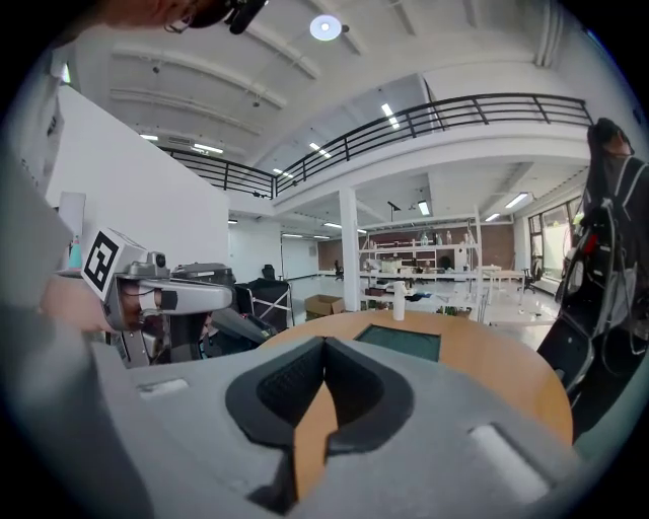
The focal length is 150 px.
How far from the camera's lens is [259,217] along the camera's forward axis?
4788mm

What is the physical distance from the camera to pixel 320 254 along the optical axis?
6626 mm

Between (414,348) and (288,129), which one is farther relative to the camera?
(288,129)

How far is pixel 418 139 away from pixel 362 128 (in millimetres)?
1302

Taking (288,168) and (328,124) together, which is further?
(328,124)

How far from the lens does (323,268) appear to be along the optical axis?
21.837ft

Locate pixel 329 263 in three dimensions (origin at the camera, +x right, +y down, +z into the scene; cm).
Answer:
(11.8, 18.4, 649.3)

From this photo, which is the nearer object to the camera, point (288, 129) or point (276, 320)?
point (276, 320)

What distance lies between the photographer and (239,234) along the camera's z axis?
435.9 cm

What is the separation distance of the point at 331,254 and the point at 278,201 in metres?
3.26

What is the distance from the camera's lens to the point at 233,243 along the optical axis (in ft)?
13.75

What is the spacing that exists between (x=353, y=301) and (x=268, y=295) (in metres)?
1.69

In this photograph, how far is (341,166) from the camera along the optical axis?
256.8 centimetres

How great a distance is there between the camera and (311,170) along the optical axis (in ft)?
12.14

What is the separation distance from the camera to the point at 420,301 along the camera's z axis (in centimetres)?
209.9

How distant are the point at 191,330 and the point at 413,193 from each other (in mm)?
4325

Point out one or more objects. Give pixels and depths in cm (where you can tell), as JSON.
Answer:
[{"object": "cardboard box", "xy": [326, 306], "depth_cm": 251.4}, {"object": "green box", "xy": [402, 341], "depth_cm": 40.4}, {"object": "round wooden table", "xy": [488, 378]}, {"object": "white bottle", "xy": [399, 302], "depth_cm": 67.7}]

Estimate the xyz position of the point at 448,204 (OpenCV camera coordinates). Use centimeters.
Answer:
(339.4, -151.4, 345.3)
